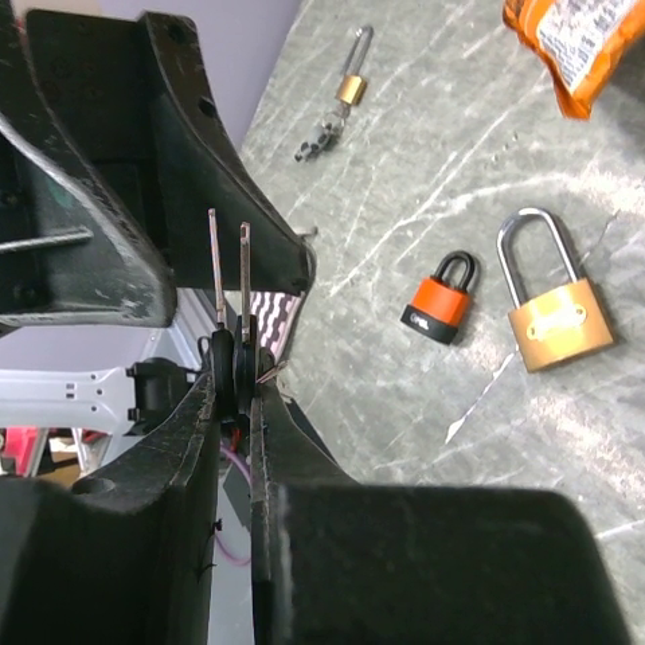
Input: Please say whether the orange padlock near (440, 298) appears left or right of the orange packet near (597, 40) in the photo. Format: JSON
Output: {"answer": "left"}
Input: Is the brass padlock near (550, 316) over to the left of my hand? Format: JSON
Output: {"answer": false}
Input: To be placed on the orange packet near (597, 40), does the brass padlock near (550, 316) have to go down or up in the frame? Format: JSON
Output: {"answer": "up"}
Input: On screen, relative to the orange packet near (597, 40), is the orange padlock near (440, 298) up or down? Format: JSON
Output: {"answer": "down"}
